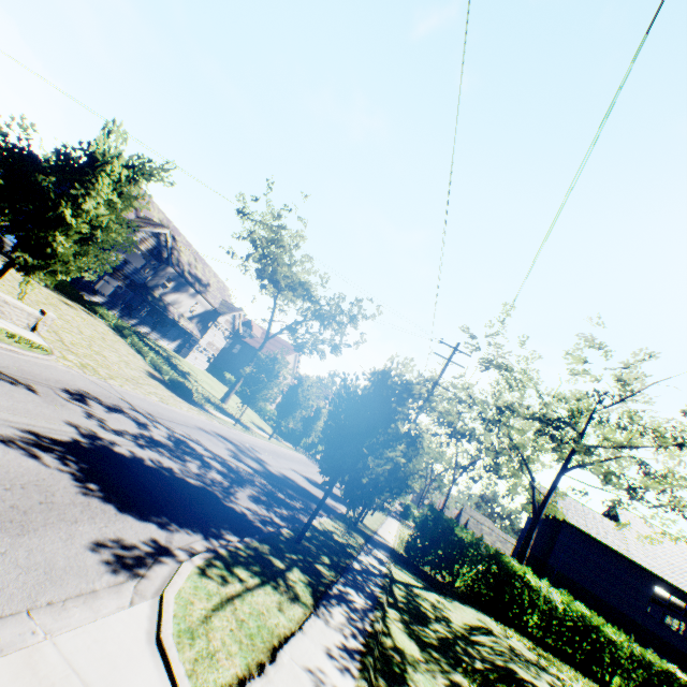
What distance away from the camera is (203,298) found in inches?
1563

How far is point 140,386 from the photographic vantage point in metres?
16.6

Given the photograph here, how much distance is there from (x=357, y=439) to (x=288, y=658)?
508cm

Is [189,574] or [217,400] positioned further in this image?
[217,400]

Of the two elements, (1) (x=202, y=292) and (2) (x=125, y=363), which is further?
(1) (x=202, y=292)

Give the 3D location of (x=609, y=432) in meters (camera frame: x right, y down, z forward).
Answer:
(13.52, 4.51, 17.48)

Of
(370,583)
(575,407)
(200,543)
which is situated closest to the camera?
(200,543)

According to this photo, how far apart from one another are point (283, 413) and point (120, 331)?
14.3 m

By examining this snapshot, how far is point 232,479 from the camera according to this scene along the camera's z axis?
12172 millimetres

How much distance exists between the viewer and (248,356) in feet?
176

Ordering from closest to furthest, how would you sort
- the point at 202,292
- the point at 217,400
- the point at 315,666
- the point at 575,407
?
1. the point at 315,666
2. the point at 575,407
3. the point at 217,400
4. the point at 202,292

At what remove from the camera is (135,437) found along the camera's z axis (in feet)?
32.3

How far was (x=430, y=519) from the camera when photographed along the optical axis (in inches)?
760

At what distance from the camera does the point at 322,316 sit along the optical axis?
35.8 meters

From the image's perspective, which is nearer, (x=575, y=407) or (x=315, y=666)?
(x=315, y=666)

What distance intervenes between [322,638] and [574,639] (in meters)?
17.5

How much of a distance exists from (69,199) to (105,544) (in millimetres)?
9613

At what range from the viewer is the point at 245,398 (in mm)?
24625

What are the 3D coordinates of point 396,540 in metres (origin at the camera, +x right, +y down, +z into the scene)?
(3.55, 13.16, 22.95)

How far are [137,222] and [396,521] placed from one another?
3745cm

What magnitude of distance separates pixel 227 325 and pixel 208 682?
1667 inches

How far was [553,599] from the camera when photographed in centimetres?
1712

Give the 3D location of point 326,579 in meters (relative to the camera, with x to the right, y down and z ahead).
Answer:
(-0.42, 5.99, 8.73)
